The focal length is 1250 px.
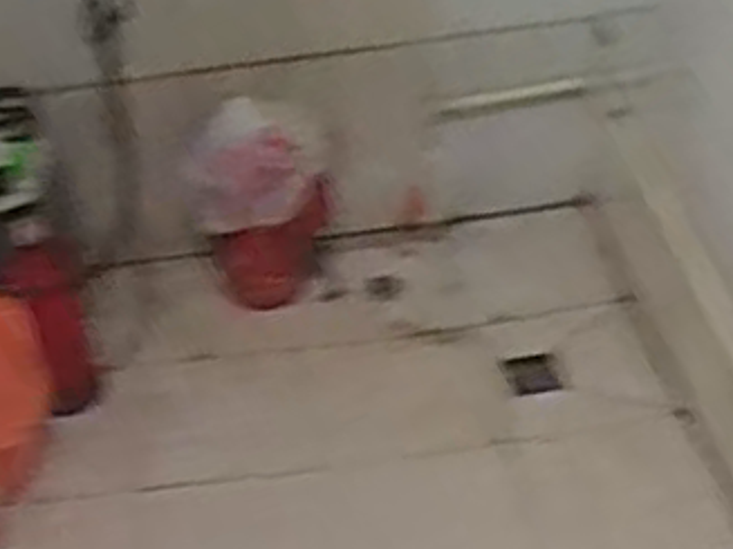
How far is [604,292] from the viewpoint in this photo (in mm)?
1947

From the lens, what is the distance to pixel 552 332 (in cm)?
195.2

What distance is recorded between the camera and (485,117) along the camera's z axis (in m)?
2.00

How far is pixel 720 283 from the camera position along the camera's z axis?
1.85 m

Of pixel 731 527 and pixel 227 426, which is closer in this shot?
pixel 731 527

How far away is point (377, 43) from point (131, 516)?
0.82 metres

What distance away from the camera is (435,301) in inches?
79.57

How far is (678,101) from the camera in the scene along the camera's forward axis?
1.89m

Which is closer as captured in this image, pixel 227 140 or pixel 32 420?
pixel 32 420

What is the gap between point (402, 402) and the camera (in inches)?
74.62

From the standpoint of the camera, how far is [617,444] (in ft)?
5.92

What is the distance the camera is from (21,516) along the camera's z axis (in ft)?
5.67

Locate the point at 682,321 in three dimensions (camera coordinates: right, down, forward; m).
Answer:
(0.463, 0.069, 1.866)

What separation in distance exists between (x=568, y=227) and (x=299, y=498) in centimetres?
62.4

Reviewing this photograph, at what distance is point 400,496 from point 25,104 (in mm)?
797

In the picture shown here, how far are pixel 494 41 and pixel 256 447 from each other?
28.69 inches

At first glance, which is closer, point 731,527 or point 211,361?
point 731,527

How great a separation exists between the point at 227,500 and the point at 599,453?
21.04 inches

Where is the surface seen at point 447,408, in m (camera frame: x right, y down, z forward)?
(0.121, 0.202, 1.882)

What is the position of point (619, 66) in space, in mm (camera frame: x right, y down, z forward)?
(381, -315, 1919)

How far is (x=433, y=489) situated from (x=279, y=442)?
23.8cm
